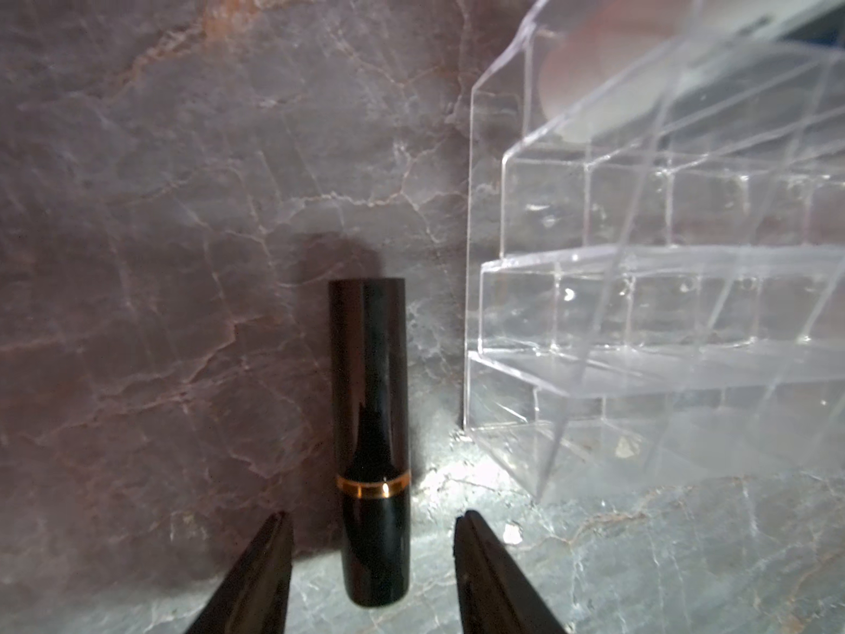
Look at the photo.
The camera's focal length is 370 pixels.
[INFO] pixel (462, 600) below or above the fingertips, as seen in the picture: Below.
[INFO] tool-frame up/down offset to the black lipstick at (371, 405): 0.03 m up.
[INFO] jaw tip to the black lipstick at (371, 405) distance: 0.03 m.
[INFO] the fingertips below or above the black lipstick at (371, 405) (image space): Below.
